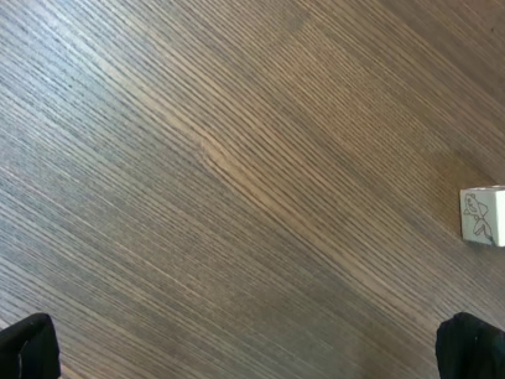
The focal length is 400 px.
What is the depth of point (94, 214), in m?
0.201
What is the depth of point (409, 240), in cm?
23.4
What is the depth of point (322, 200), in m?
0.223
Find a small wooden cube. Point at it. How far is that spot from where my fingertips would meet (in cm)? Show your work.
Where the fingertips would meet: pixel (251, 335), depth ≈ 9.5 cm
Small wooden cube: pixel (499, 208), depth ≈ 21.1 cm
Ahead = object depth - fingertip depth = 21.1 - 9.5 = 11.6 cm
Right of the fingertips ≈ 13.0 cm
Down from the fingertips ≈ -2.5 cm
Total distance = √(ahead² + right² + down²) = √(11.6² + 13.0² + (-2.5)²) = 17.6 cm
